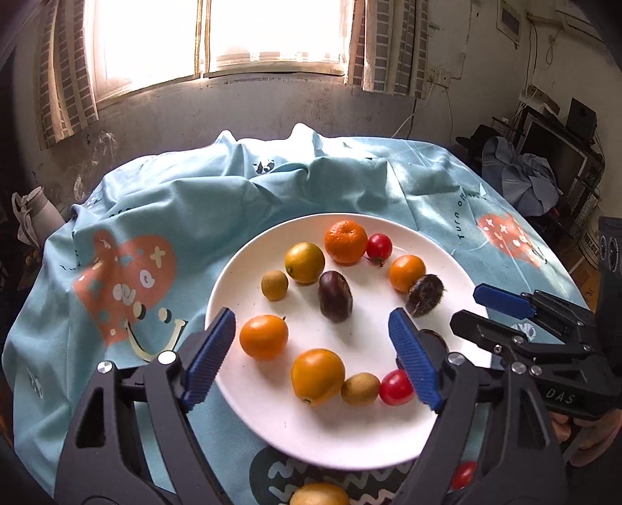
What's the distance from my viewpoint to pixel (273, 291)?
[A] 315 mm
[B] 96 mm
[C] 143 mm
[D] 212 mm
[D]
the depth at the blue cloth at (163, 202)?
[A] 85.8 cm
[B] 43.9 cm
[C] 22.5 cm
[C]
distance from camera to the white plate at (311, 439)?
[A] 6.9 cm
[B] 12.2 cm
[B]
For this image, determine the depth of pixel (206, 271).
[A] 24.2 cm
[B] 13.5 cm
[A]
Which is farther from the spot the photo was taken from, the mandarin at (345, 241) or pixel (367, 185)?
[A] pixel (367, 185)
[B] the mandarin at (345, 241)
[A]
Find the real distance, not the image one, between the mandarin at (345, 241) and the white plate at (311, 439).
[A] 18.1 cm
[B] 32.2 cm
[A]
